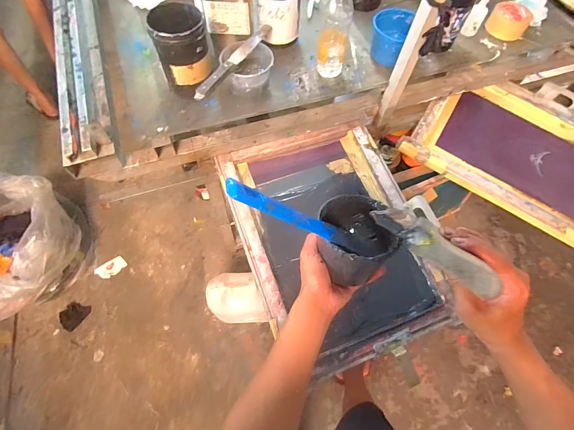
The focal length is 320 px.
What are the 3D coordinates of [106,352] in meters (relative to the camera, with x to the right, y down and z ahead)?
(-0.706, 0.538, 1.273)

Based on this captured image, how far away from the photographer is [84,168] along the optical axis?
0.697 m

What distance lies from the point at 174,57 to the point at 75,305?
117.6 cm

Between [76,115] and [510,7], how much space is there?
1149 millimetres

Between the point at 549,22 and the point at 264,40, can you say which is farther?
the point at 549,22

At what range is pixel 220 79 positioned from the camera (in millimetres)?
651

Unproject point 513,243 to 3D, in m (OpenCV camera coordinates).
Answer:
(1.130, 0.139, 1.598)

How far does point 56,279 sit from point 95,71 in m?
0.913

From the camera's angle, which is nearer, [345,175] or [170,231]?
[345,175]

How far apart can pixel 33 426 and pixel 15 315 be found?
0.411 metres

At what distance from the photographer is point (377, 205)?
18.65 inches

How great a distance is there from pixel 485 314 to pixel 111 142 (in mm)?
716

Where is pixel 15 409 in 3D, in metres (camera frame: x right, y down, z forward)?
(-0.954, 0.684, 1.151)

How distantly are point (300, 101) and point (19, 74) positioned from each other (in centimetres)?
163.0

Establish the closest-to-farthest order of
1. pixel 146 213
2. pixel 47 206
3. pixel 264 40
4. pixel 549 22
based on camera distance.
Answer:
pixel 264 40, pixel 549 22, pixel 47 206, pixel 146 213

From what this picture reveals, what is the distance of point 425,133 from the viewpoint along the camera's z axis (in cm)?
85.5

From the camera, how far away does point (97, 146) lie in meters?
0.654

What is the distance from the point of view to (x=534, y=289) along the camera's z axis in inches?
59.38

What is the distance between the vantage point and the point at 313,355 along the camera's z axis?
42.4 cm

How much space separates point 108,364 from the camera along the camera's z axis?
49.46 inches

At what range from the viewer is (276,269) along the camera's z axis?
715 mm

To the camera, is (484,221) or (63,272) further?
(484,221)

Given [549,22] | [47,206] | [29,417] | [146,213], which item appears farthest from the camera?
[146,213]
